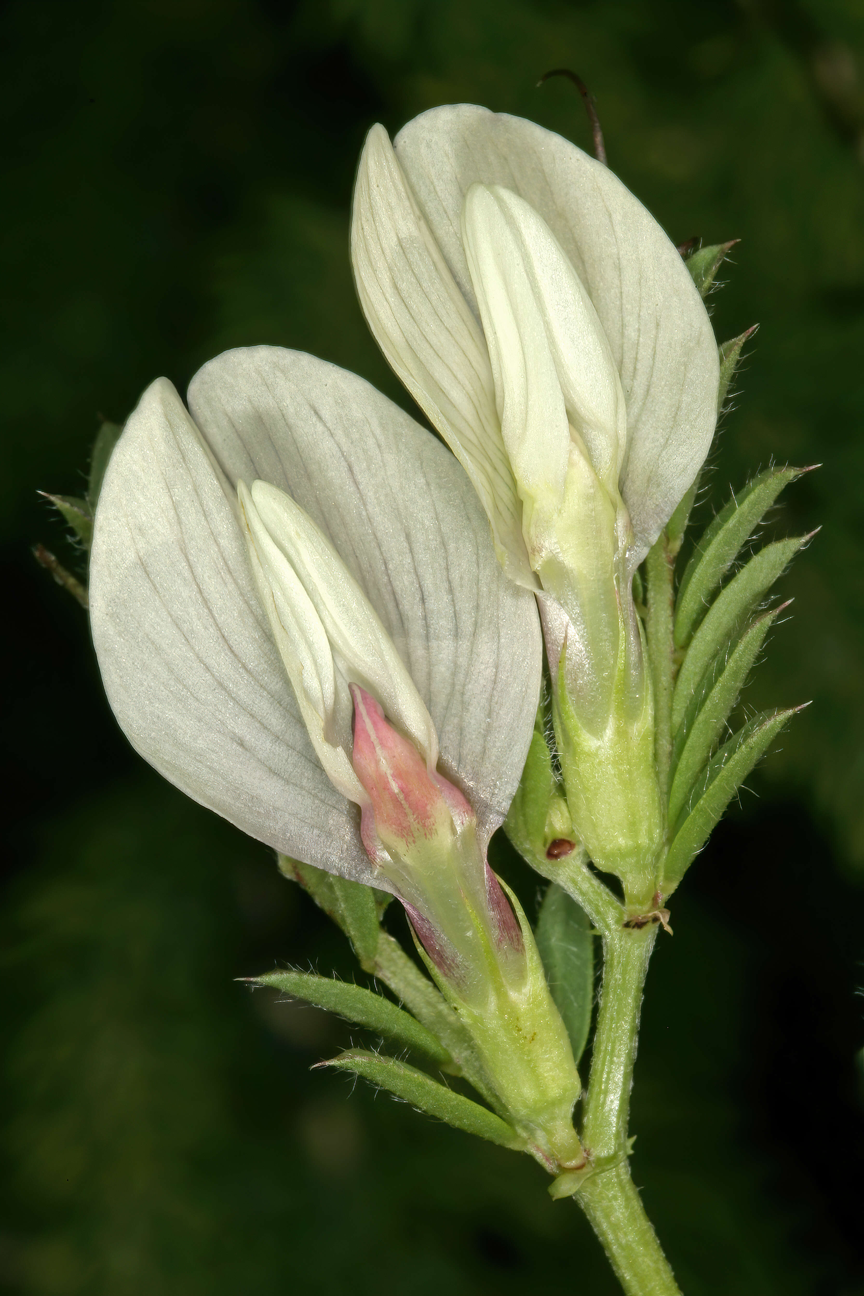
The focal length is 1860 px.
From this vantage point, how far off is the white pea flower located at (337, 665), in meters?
0.055 m.
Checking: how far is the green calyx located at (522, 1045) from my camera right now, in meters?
0.056 m.
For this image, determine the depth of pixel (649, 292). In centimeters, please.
5.7 cm.
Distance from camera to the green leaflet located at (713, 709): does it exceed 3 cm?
Yep.
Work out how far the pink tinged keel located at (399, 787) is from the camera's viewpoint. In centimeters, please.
5.5 cm.
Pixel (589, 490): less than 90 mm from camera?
Yep.
